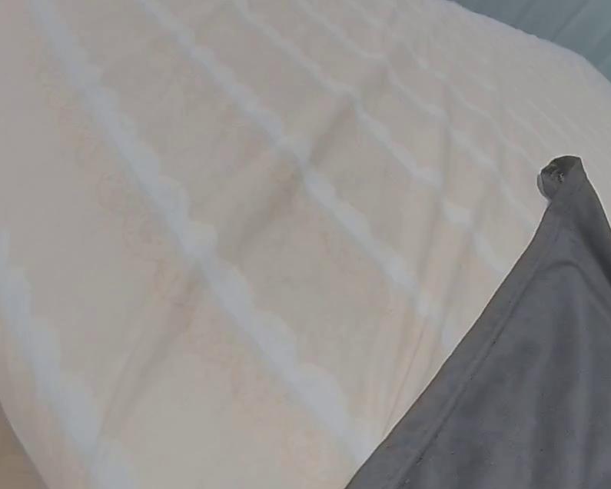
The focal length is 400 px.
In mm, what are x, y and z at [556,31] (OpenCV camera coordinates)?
(886, -924, 1371)

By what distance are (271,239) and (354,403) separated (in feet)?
0.275

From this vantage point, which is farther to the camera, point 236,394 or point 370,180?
point 370,180

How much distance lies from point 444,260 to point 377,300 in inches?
2.19

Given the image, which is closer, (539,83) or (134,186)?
(134,186)

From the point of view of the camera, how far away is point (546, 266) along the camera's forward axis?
0.235 metres

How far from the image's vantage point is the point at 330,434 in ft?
0.451

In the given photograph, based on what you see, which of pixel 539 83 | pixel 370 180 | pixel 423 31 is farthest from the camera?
pixel 539 83

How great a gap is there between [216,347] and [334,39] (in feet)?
1.013

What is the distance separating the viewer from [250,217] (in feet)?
0.648

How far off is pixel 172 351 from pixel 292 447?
0.056m

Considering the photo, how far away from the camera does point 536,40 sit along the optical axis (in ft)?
2.746

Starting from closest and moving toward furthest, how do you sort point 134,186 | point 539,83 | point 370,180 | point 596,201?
point 134,186
point 370,180
point 596,201
point 539,83

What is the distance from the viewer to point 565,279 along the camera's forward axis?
23.1 cm

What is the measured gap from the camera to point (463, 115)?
350mm

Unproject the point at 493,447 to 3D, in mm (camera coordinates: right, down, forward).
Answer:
(78, 86, 143)

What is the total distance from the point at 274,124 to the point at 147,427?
180 millimetres

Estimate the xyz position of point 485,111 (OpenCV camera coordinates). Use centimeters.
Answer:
(16.5, -14.1, 37.7)

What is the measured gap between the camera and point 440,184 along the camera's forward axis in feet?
0.860

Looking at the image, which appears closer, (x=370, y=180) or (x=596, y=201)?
(x=370, y=180)

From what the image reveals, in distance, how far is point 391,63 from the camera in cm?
36.9

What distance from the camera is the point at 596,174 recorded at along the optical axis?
0.403 m

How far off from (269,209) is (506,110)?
327mm
